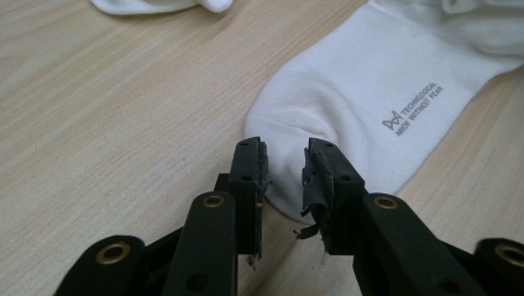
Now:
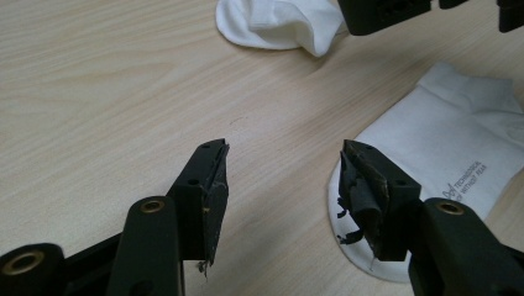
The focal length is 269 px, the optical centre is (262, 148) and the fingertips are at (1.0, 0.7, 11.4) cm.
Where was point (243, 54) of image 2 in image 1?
[124, 26]
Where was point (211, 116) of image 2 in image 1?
[78, 117]
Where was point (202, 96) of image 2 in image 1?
[65, 92]
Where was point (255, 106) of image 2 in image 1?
[139, 93]
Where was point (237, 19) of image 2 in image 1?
out of view
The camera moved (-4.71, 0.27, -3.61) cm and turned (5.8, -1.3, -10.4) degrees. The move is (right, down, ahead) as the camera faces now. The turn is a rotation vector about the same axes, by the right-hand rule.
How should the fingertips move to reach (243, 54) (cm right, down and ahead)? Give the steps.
Same point in image 1: (124, 26)
Lens distortion: small
Corrected for the turn = (124, 26) rotated by (-5.8, 1.3, 10.4) degrees = (158, 38)
Parallax in x = 158 - 243 = -85 px
Pixels from centre = 158 - 262 = -104 px
Depth = (focal length · move right - pixels from centre · move ahead) / parallax = (269 · (-4.71) - (-104) · (-3.61)) / (-85) = (-1266.99 - 375.44) / (-85) = -1642.43 / (-85) = 19.3 cm
Right of the camera = (x - centre x) · depth / focal length = (243 - 262) · 19.3 / 269 = -1.4 cm
Down from the camera = (y - centre y) · depth / focal length = (54 - 148) · 19.3 / 269 = -6.7 cm
From the fingertips = (right, down, depth) - fingertips = (-1.4, -6.7, 19.3) - (1.0, 0.7, 11.4) = (-2.4, -7.4, 7.9) cm
Is that point where the fingertips would close? no
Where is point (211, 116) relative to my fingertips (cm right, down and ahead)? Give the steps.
Same point in image 1: (78, 117)
Lens distortion: small
Corrected for the turn = (78, 117) rotated by (-5.8, 1.3, 10.4) degrees = (95, 113)
Parallax in x = 95 - 211 = -116 px
Pixels from centre = 95 - 262 = -167 px
Depth = (focal length · move right - pixels from centre · move ahead) / parallax = (269 · (-4.71) - (-167) · (-3.61)) / (-116) = (-1266.99 - 602.87) / (-116) = -1869.86 / (-116) = 16.1 cm
Right of the camera = (x - centre x) · depth / focal length = (211 - 262) · 16.1 / 269 = -3.1 cm
Down from the camera = (y - centre y) · depth / focal length = (116 - 148) · 16.1 / 269 = -1.9 cm
From the fingertips = (right, down, depth) - fingertips = (-3.1, -1.9, 16.1) - (1.0, 0.7, 11.4) = (-4.1, -2.6, 4.7) cm
Is that point where the fingertips would close? no
